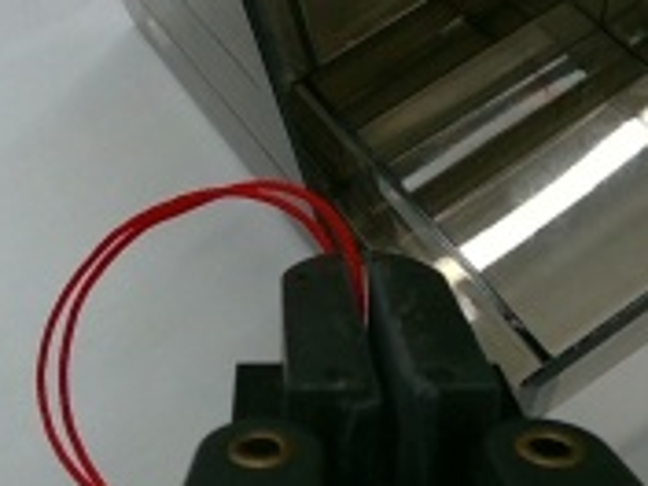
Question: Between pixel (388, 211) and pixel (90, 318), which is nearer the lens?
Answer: It's pixel (388, 211).

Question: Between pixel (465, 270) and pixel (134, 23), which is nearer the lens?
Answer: It's pixel (465, 270).

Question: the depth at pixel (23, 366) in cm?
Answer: Approximately 21.6 cm.

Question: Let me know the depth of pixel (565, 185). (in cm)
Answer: Its depth is about 21.6 cm.

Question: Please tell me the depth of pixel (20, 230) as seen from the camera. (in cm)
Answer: It's roughly 24.3 cm from the lens.

